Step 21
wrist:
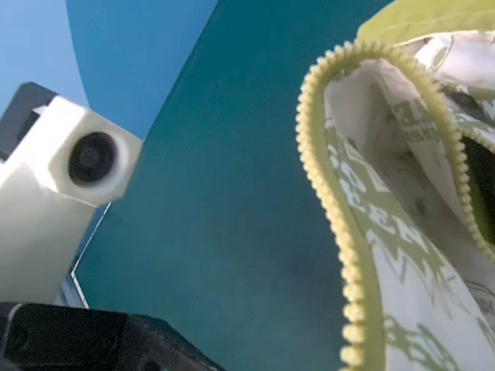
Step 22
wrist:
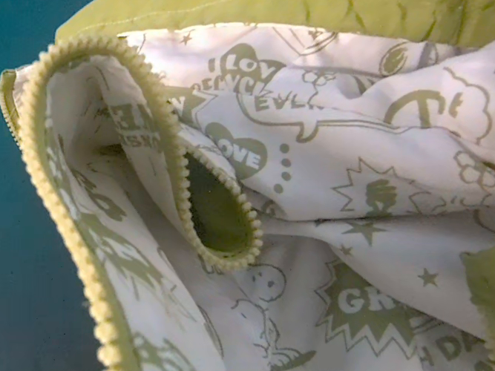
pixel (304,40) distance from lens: 251 millimeters
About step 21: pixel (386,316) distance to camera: 83 millimeters
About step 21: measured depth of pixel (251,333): 340 millimeters
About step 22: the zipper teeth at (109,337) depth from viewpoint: 89 millimeters
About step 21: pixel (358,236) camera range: 91 millimeters
